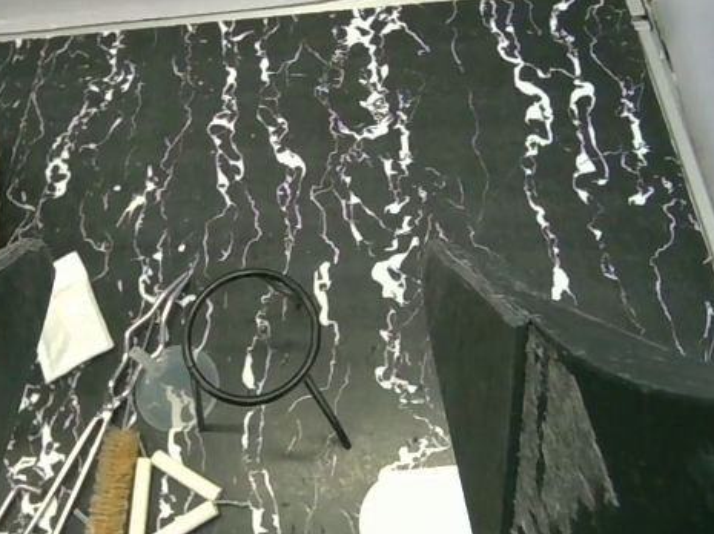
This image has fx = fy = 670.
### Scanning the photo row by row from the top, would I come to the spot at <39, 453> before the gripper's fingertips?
No.

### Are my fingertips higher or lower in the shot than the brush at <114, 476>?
Higher.

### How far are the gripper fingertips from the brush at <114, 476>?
14.9 in.

